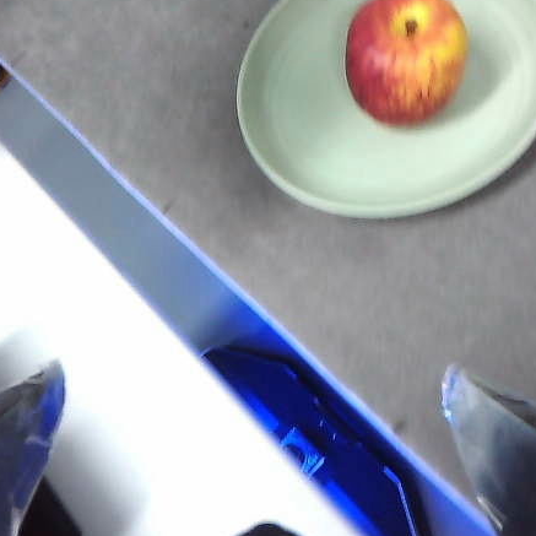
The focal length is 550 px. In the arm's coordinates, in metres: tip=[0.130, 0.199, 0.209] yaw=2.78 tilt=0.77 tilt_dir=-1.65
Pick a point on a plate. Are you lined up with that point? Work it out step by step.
Plate: at (323, 153)
Spot straight below the gripper: (387, 470)
Error right in the picture ≈ -0.006 m
Error up in the picture ≈ 0.187 m
Picture right, in the arm's axes = (cos(yaw), sin(yaw)) = (cos(2.78), sin(2.78)) = (-0.935, 0.354)
Picture up, in the arm's axes = (-sin(yaw), cos(yaw)) = (-0.354, -0.935)
Move = error right · picture right + error up · picture up = -0.006 · (-0.935, 0.354) + 0.187 · (-0.354, -0.935) = (-0.061, -0.177) m
Goal = tip + move = (0.130, 0.199) + (-0.061, -0.177) = (0.069, 0.022) m
Length of the move = √((-0.061)² + (-0.177)²) = 0.187 m
Lined up (within 0.02 m)? 0.187 ≥ 0.02, so no
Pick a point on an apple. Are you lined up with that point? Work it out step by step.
Apple: at (407, 54)
Spot straight below the gripper: (387, 470)
Error right in the picture ≈ 0.050 m
Error up in the picture ≈ 0.199 m
Picture right, in the arm's axes = (cos(yaw), sin(yaw)) = (cos(2.78), sin(2.78)) = (-0.935, 0.354)
Picture up, in the arm's axes = (-sin(yaw), cos(yaw)) = (-0.354, -0.935)
Move = error right · picture right + error up · picture up = 0.050 · (-0.935, 0.354) + 0.199 · (-0.354, -0.935) = (-0.117, -0.168) m
Goal = tip + move = (0.130, 0.199) + (-0.117, -0.168) = (0.013, 0.031) m
Length of the move = √((-0.117)² + (-0.168)²) = 0.205 m
Lined up (within 0.02 m)? 0.205 ≥ 0.02, so no
